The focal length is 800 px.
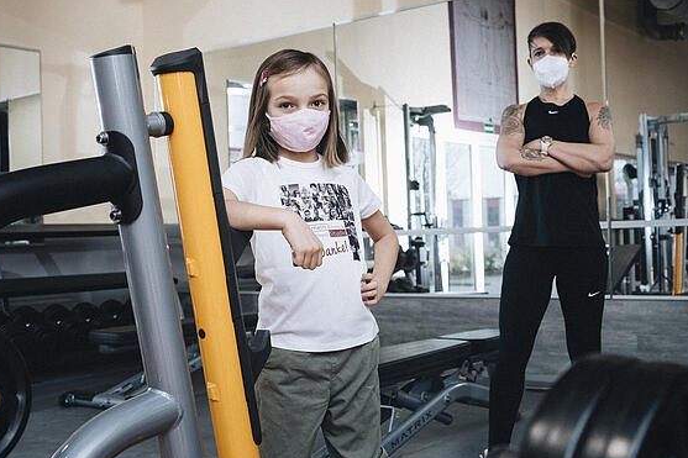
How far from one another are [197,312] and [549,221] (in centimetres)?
126

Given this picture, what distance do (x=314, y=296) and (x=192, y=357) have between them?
2.28 metres

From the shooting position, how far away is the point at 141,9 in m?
5.79

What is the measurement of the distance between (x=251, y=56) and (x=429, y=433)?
3.03 m

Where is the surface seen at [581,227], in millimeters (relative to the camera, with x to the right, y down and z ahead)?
(597, -3, 1995)

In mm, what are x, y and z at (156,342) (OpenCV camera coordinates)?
(-210, 127, 905)

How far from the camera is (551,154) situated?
6.82 ft

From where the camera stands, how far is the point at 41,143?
17.1ft

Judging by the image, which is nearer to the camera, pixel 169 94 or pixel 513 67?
pixel 169 94

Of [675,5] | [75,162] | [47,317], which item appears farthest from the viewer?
[47,317]

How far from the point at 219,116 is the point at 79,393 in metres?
2.19

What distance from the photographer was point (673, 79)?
3901 mm

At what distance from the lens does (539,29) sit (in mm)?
2216

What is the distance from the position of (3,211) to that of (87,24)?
5.13m

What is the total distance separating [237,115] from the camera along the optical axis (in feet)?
17.1

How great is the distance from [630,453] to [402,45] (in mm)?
4248

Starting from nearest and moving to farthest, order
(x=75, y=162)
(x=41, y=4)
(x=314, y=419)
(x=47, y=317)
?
(x=75, y=162) → (x=314, y=419) → (x=47, y=317) → (x=41, y=4)

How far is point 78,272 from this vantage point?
5.46 m

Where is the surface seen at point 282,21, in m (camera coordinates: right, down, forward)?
(-0.38, -1.28, 5.03)

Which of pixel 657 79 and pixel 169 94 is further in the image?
pixel 657 79

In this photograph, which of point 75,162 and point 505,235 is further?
point 505,235

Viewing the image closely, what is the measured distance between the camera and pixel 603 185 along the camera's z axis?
385 centimetres

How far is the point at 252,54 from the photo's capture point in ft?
16.8
